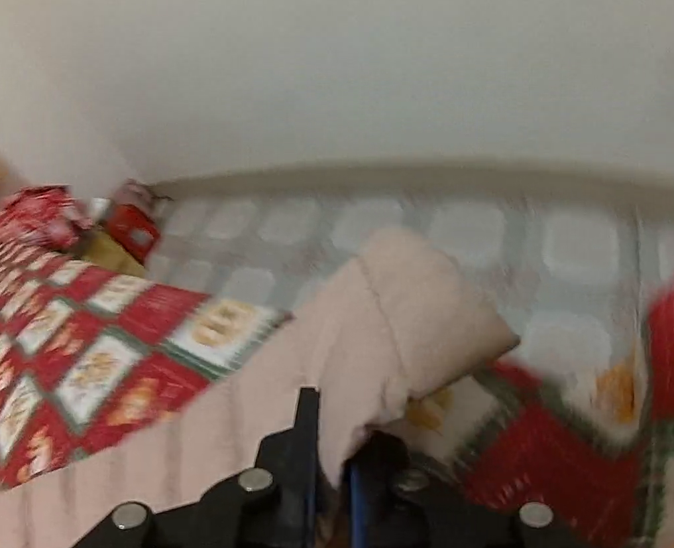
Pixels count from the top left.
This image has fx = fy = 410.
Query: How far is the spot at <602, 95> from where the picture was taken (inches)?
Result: 25.4 inches.
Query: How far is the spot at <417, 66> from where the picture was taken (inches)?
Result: 31.6 inches.
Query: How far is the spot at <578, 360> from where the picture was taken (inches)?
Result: 27.5 inches.
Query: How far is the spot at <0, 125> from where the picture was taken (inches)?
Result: 44.9 inches.
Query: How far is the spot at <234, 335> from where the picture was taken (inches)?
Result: 12.2 inches.
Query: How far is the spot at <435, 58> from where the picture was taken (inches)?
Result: 30.2 inches.
